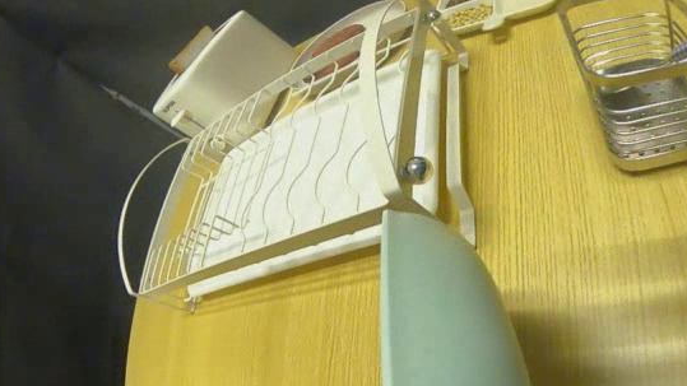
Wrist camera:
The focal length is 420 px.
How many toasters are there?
One
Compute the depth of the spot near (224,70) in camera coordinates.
It's about 56.4 centimetres away.
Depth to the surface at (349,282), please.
Maybe 32.8 centimetres.
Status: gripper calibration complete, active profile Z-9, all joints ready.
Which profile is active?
Z-9
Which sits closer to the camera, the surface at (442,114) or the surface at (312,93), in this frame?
The surface at (442,114) is nearer the lens.
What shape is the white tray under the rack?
A flat rectangle
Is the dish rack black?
No, the dish rack is white.
